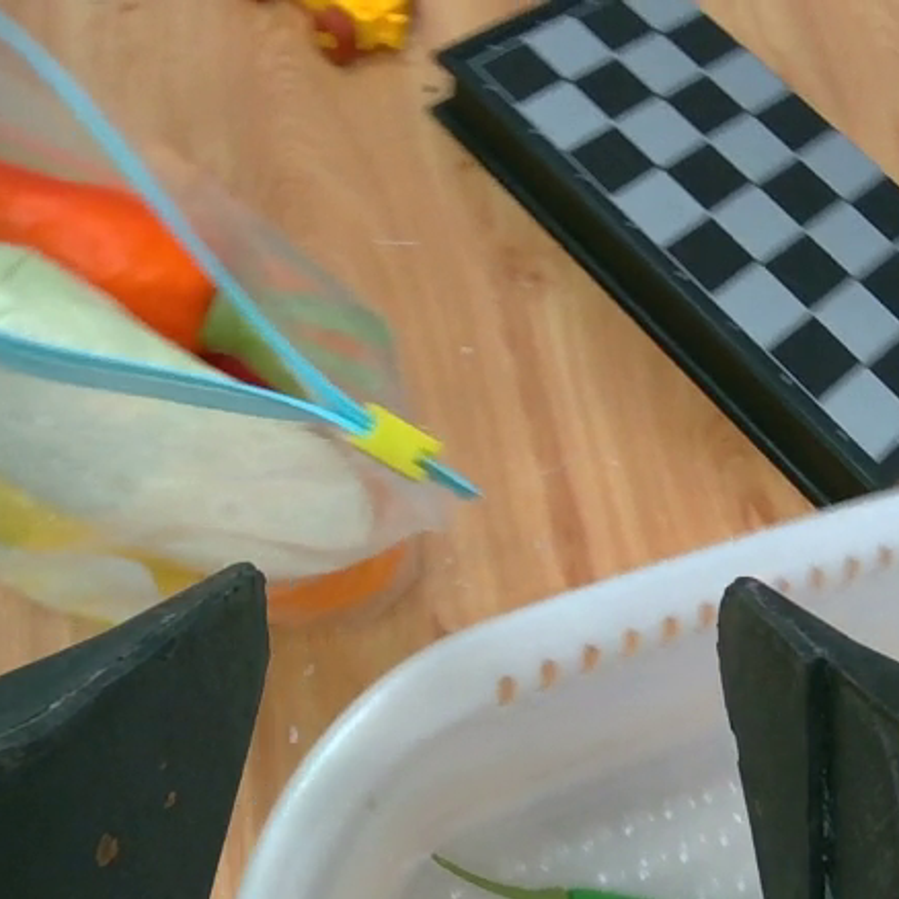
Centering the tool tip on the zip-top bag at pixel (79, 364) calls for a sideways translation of 8.9 centimeters to the left.
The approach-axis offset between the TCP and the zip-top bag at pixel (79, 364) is 5.7 centimeters.
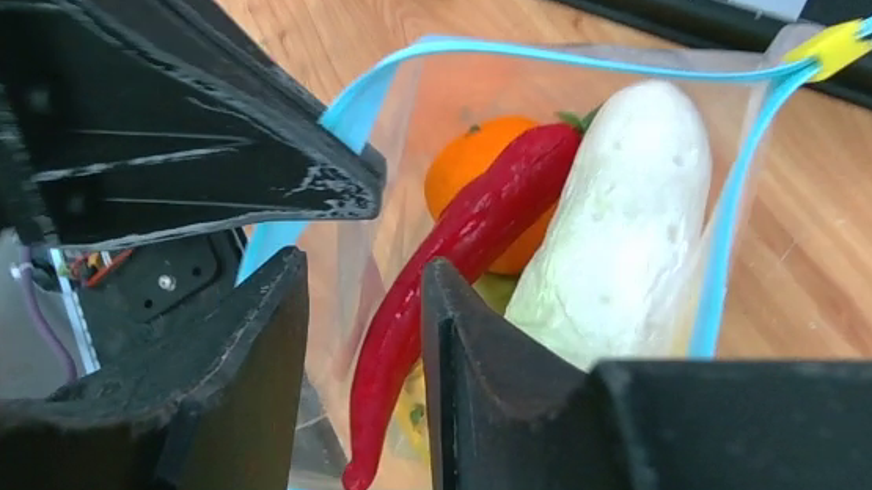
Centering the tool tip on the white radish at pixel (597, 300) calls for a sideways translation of 7.2 centimeters to the right.
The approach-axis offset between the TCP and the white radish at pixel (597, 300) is 2.6 centimeters.
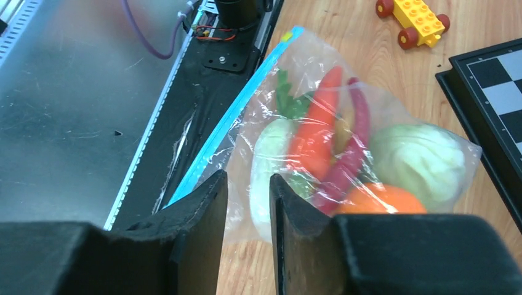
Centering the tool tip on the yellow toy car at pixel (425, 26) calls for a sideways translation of 22.9 centimeters to the right.
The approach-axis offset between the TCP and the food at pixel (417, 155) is 6.4 centimeters.
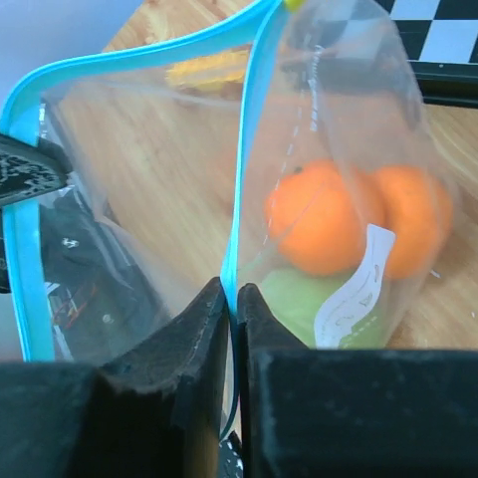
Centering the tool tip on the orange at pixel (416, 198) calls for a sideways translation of 11.6 centimeters to the right.
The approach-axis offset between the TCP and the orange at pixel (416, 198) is 11.9 centimeters.
